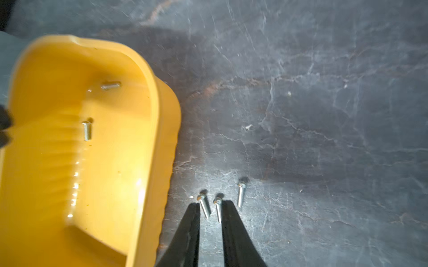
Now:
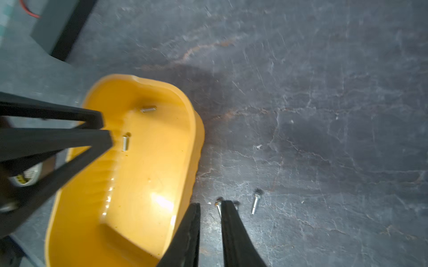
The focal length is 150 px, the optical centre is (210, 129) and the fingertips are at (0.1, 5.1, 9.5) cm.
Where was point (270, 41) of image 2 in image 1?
out of view
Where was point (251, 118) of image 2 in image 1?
[238, 91]
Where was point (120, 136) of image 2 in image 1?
[79, 123]
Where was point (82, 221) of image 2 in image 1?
[43, 225]
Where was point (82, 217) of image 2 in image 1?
[42, 220]
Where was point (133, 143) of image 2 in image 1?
[97, 130]
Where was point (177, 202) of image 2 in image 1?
[144, 196]
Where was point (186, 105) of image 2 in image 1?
[145, 74]
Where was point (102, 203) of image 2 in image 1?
[66, 202]
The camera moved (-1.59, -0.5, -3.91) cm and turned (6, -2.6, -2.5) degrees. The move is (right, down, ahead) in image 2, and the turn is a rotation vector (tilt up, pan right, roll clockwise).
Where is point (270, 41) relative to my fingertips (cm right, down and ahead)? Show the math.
Same point in image 1: out of view, so can't triangulate
Estimated depth ~ 20.0 cm
Right of the camera ~ 8.0 cm
Down from the camera ~ -11.0 cm
Offset = (right, down, depth) - fingertips = (8.0, -11.0, 20.0) - (0.1, 5.1, 9.5) = (7.9, -16.1, 10.5) cm
If I closed now, would that point be between the fingertips? no
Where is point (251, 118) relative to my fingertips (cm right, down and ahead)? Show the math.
Same point in image 1: (238, 91)
Lens distortion: small, but non-square pixels can throw off triangulation
Estimated depth ~ 19.5 cm
Right of the camera = (x - centre x) * depth / focal length = (251 - 210) * 19.5 / 150 = 5.3 cm
Down from the camera = (y - centre y) * depth / focal length = (118 - 129) * 19.5 / 150 = -1.4 cm
Offset = (right, down, depth) - fingertips = (5.3, -1.4, 19.5) - (0.1, 5.1, 9.5) = (5.2, -6.5, 10.0) cm
If I closed now, would that point be between the fingertips? no
